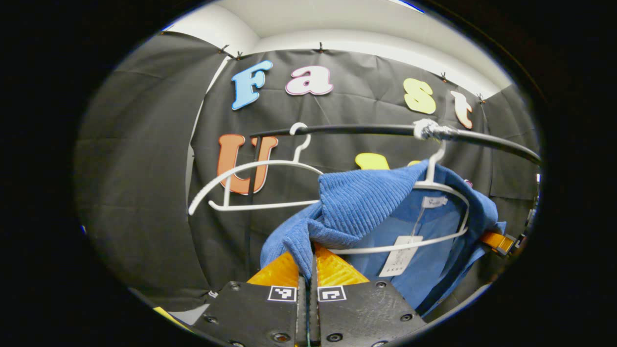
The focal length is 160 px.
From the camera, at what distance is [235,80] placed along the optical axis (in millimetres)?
639

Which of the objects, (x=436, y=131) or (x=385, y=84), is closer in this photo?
(x=436, y=131)

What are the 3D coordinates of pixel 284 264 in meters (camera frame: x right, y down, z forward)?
(-0.018, 0.075, 0.096)

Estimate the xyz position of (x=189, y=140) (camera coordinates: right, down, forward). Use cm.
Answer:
(-59.4, -19.0, 59.7)

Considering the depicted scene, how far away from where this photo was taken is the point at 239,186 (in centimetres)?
63.4

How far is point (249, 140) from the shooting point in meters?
0.64

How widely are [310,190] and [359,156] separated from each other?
0.779 ft

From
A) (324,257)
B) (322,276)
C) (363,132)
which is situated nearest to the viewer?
(322,276)

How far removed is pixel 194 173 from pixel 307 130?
699 mm

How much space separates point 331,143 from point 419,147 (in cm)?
37.5

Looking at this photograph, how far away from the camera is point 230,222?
0.65 metres

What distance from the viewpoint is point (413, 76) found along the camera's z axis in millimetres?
532

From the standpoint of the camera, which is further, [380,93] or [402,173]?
[380,93]

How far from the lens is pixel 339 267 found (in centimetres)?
9.0

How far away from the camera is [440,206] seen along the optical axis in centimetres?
14.7

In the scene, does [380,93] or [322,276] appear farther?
[380,93]

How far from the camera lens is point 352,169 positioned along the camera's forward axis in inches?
22.75

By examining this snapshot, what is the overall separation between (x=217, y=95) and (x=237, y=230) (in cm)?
80.8

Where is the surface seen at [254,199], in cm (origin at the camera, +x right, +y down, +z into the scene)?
(-22.6, 12.3, 62.1)

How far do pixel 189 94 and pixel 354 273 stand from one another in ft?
3.12

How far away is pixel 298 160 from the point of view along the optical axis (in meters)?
0.61

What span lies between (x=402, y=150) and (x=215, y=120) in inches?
34.40

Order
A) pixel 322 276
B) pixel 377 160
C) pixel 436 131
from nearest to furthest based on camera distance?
pixel 322 276
pixel 436 131
pixel 377 160
